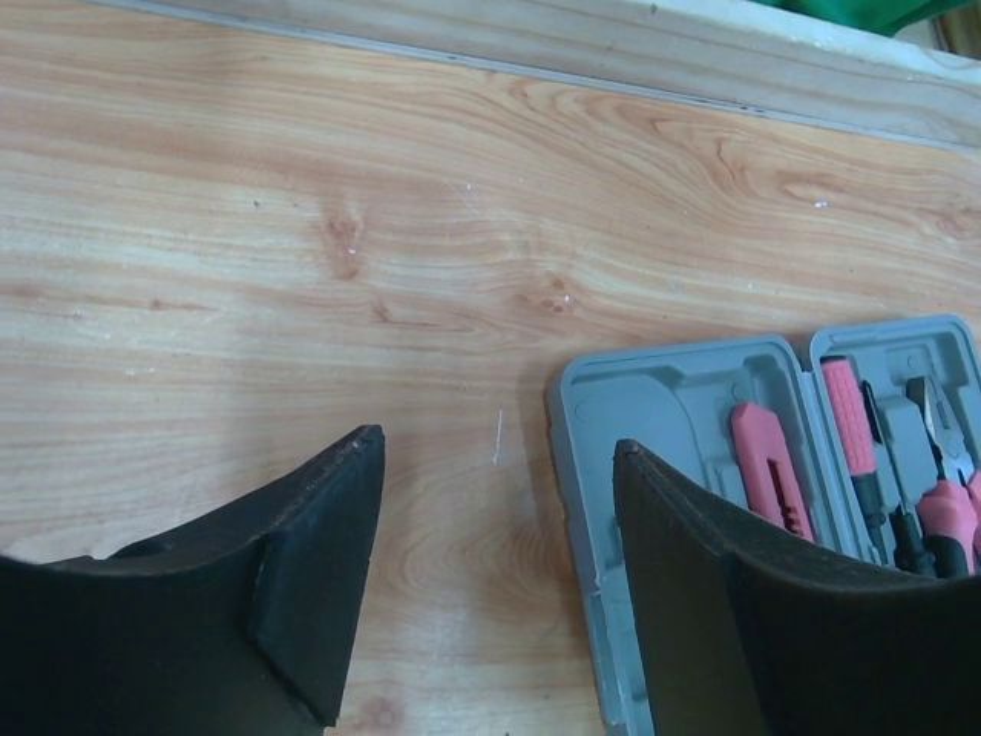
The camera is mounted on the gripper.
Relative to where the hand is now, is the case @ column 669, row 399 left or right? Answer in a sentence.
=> With respect to the fingers, the case @ column 669, row 399 is located on the right.
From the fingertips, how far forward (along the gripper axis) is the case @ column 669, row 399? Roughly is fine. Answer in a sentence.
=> The approach depth from the fingertips to the case @ column 669, row 399 is about 0.08m.
